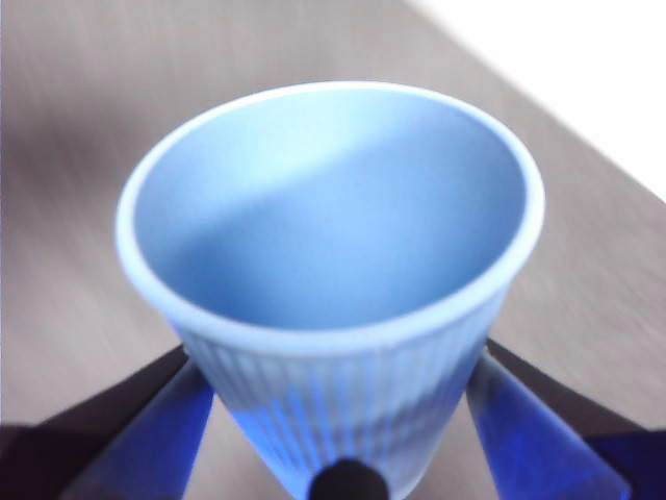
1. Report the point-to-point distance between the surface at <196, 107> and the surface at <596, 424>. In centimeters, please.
42.0 cm
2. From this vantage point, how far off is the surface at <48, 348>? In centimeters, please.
28.2 cm
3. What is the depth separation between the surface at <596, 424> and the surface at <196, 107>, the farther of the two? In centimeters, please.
34.6 cm
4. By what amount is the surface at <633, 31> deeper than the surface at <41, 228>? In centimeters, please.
27.5 cm
